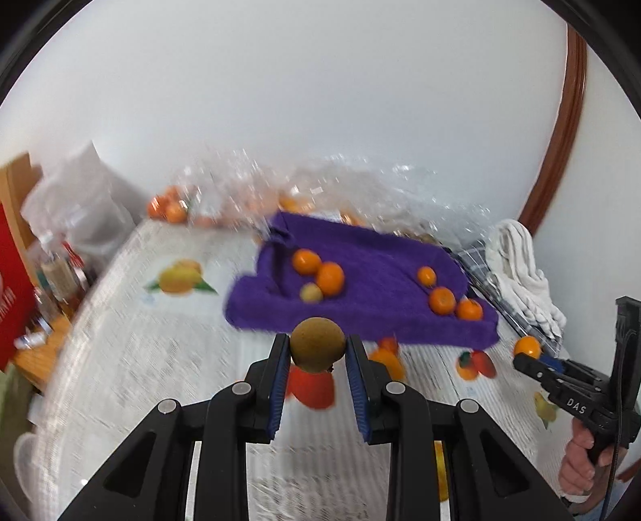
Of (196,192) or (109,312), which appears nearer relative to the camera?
(109,312)

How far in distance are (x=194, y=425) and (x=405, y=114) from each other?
0.54 metres

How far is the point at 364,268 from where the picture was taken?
37.3 centimetres

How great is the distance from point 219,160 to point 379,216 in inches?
11.63

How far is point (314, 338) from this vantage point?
108 mm

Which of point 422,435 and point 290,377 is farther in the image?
point 290,377

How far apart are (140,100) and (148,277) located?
14.73 inches

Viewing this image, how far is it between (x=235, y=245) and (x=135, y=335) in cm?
19.4

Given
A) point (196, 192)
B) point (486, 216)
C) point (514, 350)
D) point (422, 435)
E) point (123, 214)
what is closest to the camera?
point (422, 435)

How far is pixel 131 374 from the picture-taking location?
0.503 ft

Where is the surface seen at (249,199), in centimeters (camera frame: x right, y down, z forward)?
(-11.0, -9.5, 36.8)

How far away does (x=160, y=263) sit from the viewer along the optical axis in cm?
27.3

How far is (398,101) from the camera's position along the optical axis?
0.40 metres

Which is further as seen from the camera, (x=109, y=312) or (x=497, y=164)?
(x=497, y=164)

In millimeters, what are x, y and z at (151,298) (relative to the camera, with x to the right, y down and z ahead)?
(-185, 39, 226)

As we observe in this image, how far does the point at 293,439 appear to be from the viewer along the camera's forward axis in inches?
6.17

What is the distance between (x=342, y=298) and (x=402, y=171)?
11.14 inches

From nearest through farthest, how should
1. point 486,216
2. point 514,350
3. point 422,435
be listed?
point 422,435, point 514,350, point 486,216

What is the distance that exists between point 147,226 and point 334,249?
1.012 ft

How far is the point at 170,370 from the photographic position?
17.2 centimetres

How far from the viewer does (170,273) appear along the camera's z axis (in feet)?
0.87

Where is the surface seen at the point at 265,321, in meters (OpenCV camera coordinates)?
(-0.054, 0.059, 0.232)

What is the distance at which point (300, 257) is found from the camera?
31.3 cm
